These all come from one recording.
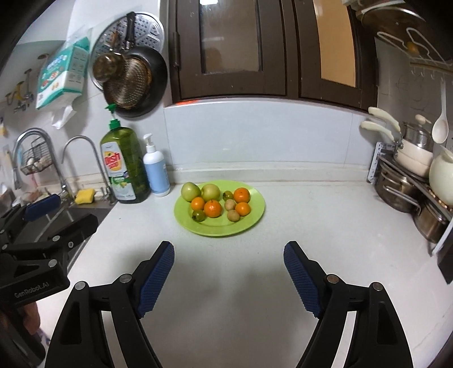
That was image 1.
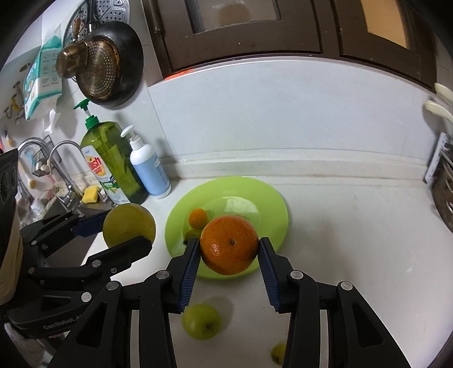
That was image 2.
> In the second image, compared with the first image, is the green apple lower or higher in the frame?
lower
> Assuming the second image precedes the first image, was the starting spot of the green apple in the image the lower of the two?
yes
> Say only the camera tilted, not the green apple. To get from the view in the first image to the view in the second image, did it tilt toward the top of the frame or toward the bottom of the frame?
toward the top of the frame
